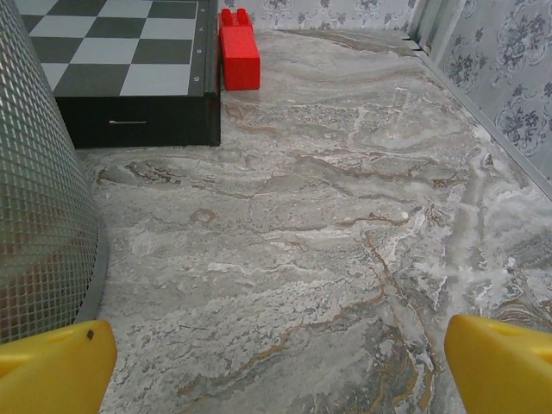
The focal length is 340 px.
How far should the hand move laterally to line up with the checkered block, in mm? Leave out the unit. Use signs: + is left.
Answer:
+128
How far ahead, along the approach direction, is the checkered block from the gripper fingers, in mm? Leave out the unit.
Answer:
199
